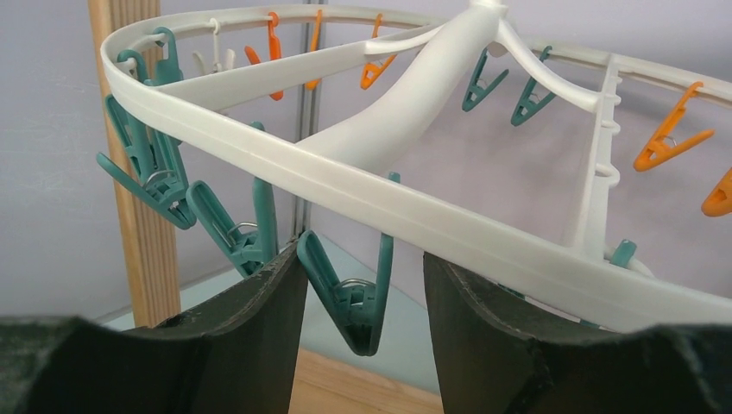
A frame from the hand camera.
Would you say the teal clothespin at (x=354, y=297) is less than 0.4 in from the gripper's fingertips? No.
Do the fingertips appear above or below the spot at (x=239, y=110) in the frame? Below.
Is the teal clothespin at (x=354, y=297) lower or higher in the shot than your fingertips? Lower.
